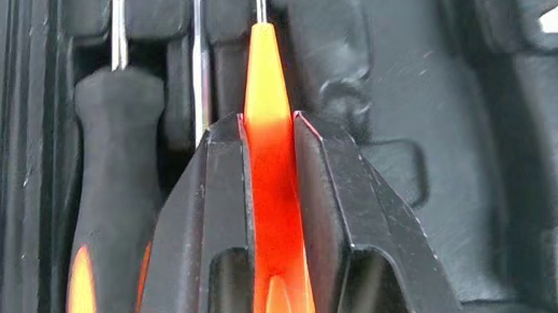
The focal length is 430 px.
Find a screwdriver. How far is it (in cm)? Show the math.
Location: (120, 103)
Edge pixels: (77, 103), (163, 106)
Apparent span = √((163 - 77)² + (106 - 103)²) = 86 px
Actual span ≈ 2.4 cm
Depth = focal length · actual span / apparent span = 430 · 2.4 / 86 = 12.0 cm
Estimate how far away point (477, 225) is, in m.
0.12
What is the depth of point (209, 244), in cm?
6.1
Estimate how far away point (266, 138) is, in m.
0.10
